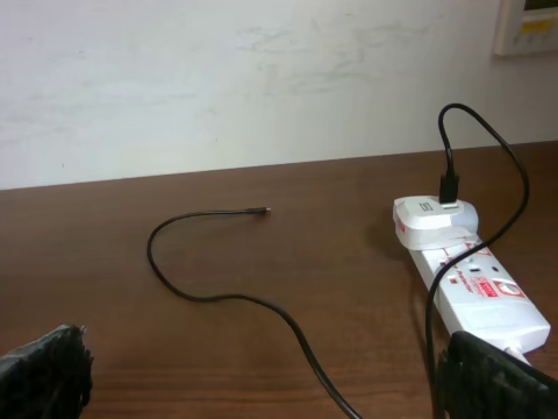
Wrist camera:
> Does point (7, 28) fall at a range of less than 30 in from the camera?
Yep.
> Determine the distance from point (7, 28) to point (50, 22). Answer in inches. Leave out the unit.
2.5
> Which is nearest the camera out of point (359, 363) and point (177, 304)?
point (359, 363)
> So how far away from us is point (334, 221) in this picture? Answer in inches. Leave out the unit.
18.1
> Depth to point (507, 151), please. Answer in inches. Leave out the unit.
22.9
